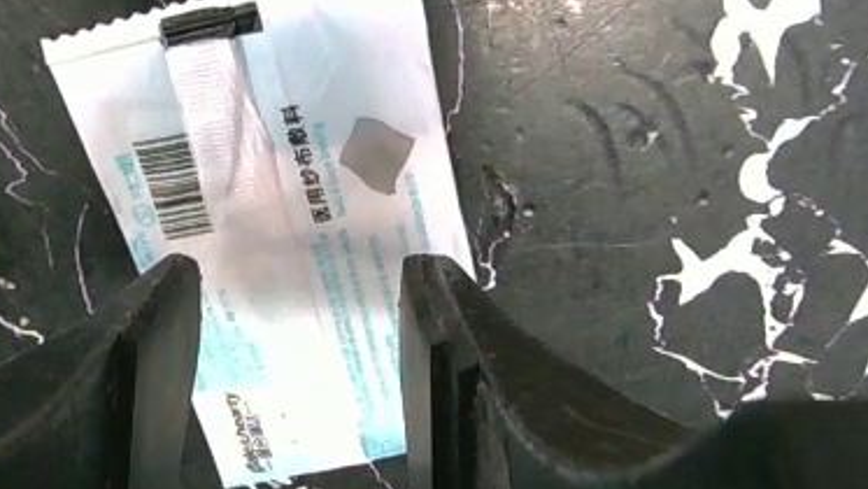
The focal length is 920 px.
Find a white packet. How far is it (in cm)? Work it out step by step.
Pixel: (278, 157)
Endpoints: (135, 264), (454, 187)
Span in the image = sqrt((454 - 135)**2 + (264 - 187)**2) = 328 px
Physical span ~ 5.9 cm
Depth = focal length * physical span / span in the image = 920 * 5.9 / 328 = 16.5 cm
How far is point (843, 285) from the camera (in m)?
0.170
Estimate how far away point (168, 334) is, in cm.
11.6
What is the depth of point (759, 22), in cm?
14.6
